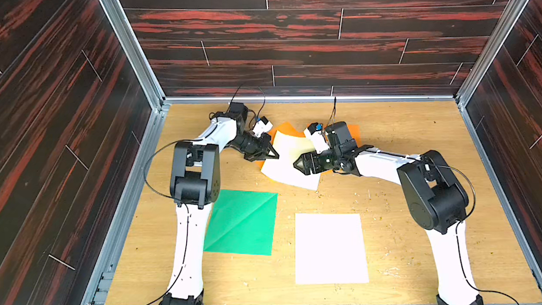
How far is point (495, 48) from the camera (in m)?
1.052
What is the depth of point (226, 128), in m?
0.800
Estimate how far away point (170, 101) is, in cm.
126.8
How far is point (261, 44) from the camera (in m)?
1.062
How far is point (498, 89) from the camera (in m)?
1.064
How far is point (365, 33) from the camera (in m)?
1.017
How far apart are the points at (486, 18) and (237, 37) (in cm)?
79.7
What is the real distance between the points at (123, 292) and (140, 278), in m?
0.046
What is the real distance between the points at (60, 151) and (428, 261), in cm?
97.3
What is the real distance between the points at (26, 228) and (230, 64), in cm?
71.9
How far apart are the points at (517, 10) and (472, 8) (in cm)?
13.3
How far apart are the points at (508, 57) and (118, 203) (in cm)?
131.2
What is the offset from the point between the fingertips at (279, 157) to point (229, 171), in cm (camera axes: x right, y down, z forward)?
-16.1, 4.2, -2.1
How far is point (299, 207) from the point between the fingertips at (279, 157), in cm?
18.8
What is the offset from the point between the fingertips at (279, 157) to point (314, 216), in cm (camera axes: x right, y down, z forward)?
10.8, 16.3, -12.2
